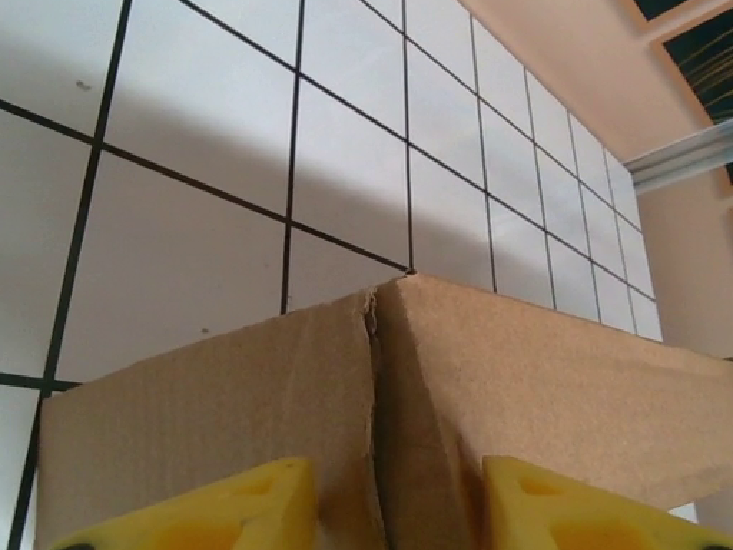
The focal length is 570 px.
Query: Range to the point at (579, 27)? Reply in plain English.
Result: Along the camera's viewing axis, the point at (579, 27) is 60.7 centimetres out.
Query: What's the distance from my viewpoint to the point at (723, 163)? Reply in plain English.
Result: From the lens, the point at (723, 163) is about 77.6 centimetres away.
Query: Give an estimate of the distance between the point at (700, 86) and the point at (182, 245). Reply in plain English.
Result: The straight-line distance between the point at (700, 86) and the point at (182, 245) is 70.3 centimetres.
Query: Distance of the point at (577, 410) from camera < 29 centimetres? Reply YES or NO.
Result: YES
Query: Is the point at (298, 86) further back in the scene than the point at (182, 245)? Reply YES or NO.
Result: YES
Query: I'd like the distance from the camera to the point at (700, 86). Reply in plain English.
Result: From the viewpoint of this photo, the point at (700, 86) is 69.4 centimetres away.
